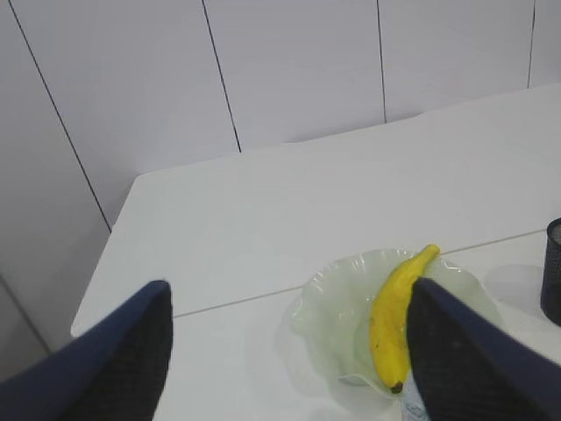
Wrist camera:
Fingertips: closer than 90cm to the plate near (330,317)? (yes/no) yes
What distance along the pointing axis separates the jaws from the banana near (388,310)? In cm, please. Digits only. 30.3
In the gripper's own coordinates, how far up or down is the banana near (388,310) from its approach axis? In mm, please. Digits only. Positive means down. 219
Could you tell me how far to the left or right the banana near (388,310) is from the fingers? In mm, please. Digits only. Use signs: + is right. 116
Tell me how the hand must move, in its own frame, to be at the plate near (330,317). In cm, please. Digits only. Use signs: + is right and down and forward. [5.5, 25.5, 33.7]
